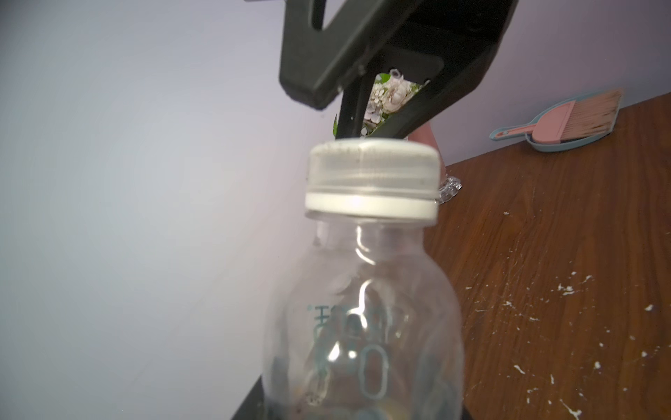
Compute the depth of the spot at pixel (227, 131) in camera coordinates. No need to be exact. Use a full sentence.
Measured from the camera, the spot at pixel (227, 131) is 0.55m away.
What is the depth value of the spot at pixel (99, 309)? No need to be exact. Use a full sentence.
The spot at pixel (99, 309) appears at a camera distance of 0.43m.
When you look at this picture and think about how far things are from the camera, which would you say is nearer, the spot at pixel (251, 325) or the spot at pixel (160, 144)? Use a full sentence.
Weighing the spot at pixel (251, 325) against the spot at pixel (160, 144) for camera distance, the nearer is the spot at pixel (160, 144).
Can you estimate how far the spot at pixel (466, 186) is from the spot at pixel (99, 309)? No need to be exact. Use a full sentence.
The distance separating the spot at pixel (99, 309) and the spot at pixel (466, 186) is roughly 0.81m.
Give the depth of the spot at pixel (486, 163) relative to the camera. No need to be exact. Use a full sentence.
The depth of the spot at pixel (486, 163) is 0.59m.
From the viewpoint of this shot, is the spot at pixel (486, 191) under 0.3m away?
Nope
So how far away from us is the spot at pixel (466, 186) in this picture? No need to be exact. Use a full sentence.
From the viewpoint of this photo, the spot at pixel (466, 186) is 0.59m away.
